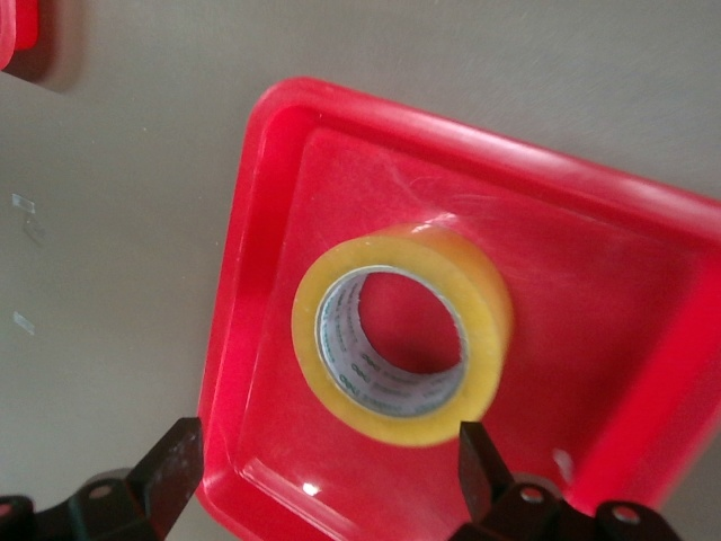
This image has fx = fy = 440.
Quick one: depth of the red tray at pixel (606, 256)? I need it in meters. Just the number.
0.209

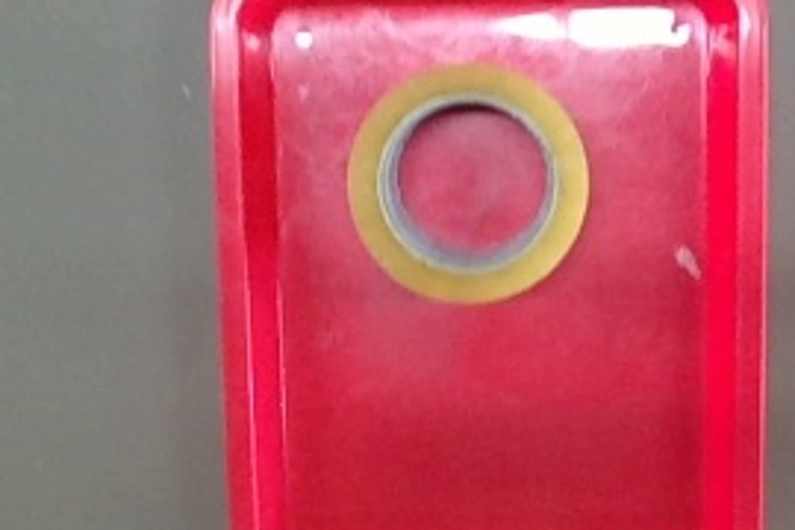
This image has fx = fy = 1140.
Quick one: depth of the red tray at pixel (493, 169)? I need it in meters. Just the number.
0.575

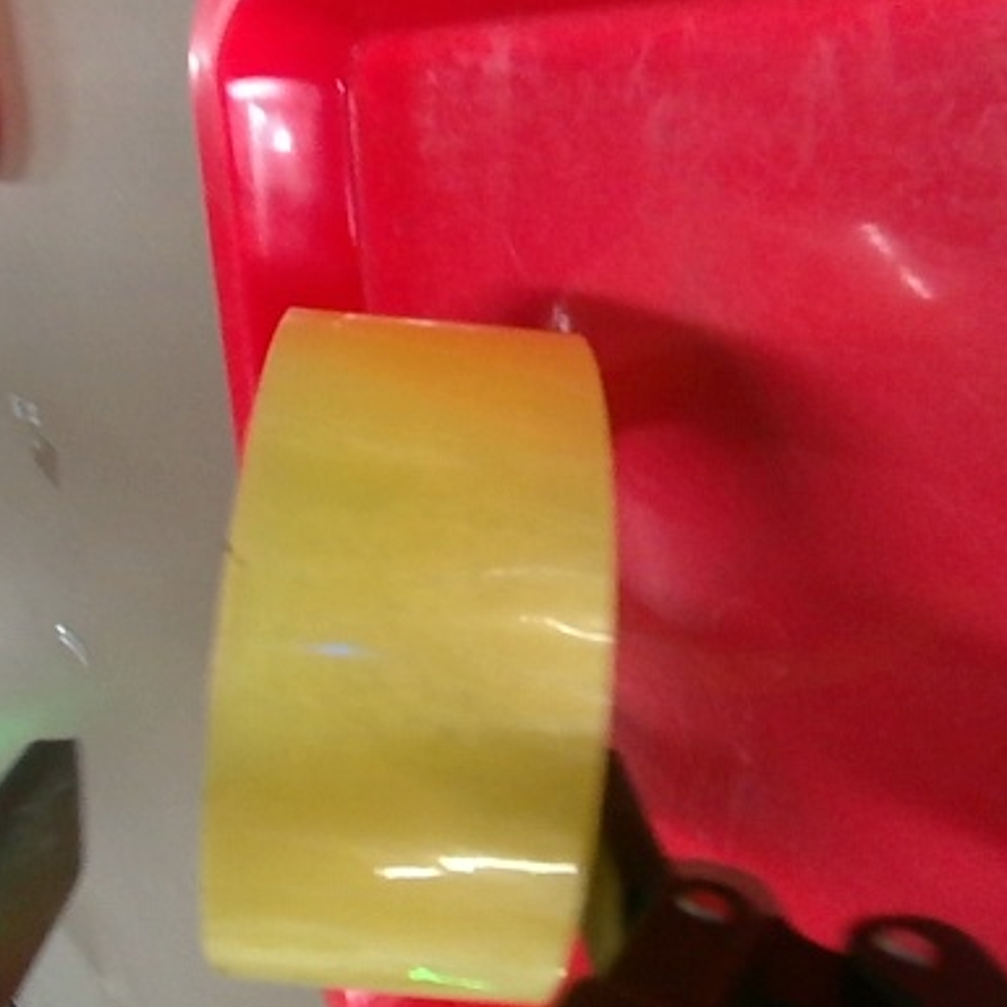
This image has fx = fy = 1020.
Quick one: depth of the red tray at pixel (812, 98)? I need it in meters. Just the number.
0.154

